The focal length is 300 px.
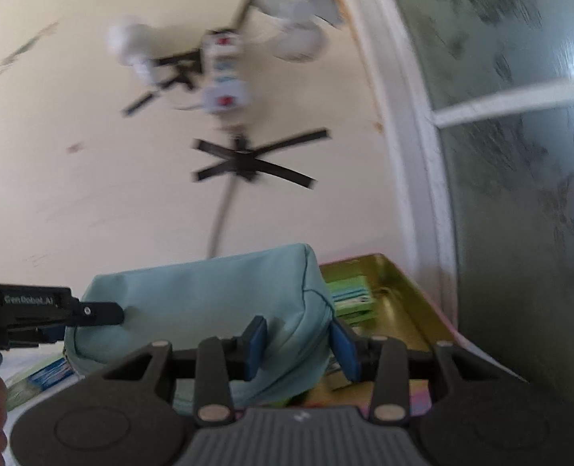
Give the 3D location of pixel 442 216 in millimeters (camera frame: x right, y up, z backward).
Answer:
(245, 30, -423)

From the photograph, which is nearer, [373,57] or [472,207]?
[472,207]

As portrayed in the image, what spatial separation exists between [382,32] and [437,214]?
1.072 ft

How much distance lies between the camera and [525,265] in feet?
0.873

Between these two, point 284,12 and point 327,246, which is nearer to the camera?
point 284,12

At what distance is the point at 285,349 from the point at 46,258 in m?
0.577

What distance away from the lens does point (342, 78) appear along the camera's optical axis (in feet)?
1.480

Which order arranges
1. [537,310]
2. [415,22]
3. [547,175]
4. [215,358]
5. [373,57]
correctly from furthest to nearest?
1. [373,57]
2. [415,22]
3. [537,310]
4. [547,175]
5. [215,358]

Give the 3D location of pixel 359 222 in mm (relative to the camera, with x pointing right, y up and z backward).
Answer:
(120, 18, -481)

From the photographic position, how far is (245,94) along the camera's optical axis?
1.273 feet

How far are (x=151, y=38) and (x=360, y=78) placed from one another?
358 millimetres

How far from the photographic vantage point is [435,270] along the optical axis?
0.461 meters

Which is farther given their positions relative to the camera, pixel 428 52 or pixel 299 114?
pixel 299 114

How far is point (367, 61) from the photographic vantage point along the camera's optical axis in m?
0.435

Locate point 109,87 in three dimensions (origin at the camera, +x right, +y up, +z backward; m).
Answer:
(-0.317, 0.264, -0.411)

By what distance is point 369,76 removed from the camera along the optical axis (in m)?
0.447

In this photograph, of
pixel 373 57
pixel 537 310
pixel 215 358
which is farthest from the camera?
pixel 373 57

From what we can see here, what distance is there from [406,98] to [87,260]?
61.8cm

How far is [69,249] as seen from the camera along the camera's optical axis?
0.446 meters

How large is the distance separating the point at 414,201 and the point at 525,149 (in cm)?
22.4

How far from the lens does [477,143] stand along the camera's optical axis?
0.312 metres

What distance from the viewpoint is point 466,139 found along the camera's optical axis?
33.3 cm

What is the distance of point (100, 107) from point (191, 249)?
31.3 centimetres
